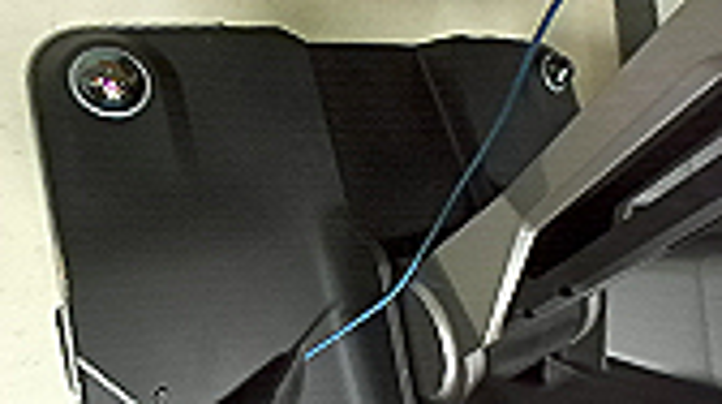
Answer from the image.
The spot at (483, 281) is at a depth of 26.3 centimeters.
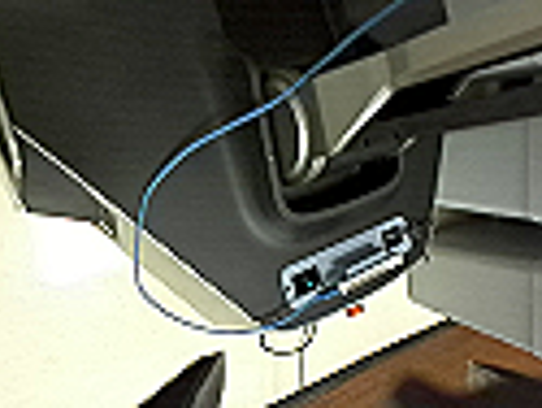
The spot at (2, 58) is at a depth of 34.5 centimeters.
